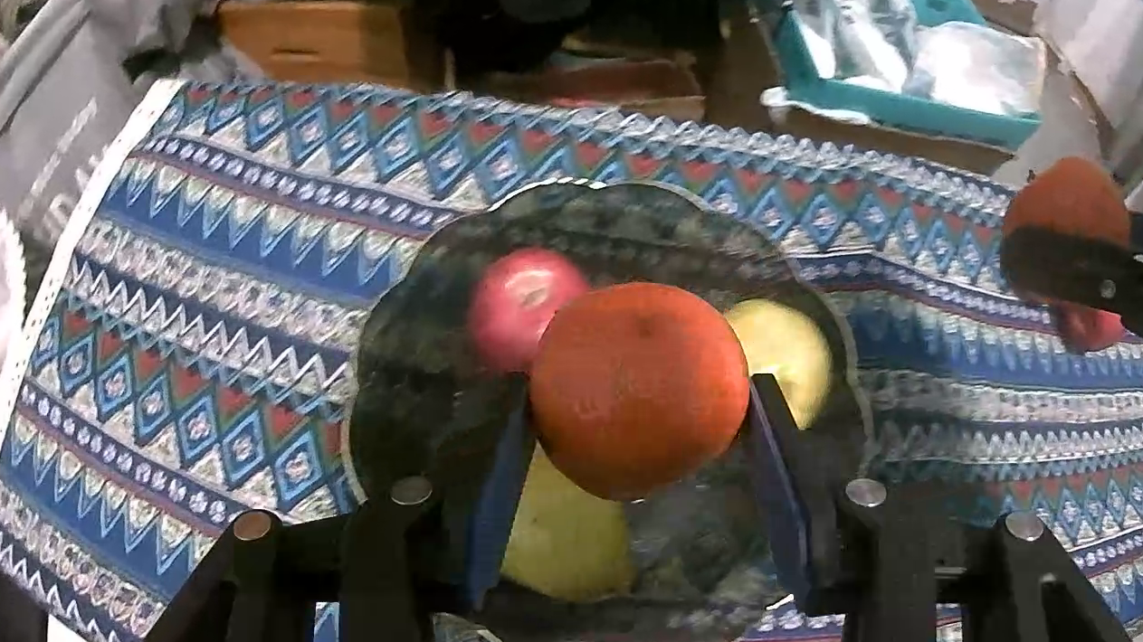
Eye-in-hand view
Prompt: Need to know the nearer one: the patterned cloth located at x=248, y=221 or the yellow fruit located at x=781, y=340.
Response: the yellow fruit

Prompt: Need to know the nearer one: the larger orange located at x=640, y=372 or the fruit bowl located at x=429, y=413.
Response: the larger orange

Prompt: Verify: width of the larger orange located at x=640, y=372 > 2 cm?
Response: yes

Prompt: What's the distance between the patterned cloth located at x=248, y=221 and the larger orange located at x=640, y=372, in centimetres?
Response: 31.6 cm

